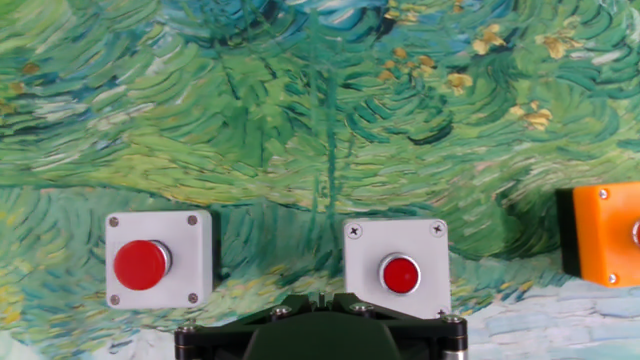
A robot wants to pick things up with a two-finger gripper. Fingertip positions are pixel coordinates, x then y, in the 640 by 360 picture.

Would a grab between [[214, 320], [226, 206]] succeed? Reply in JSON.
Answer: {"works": false, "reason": "misses"}

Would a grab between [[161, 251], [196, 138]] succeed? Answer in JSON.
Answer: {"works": false, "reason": "finger_hits_object"}

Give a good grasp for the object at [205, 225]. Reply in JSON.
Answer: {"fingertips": [[134, 318], [161, 201]]}

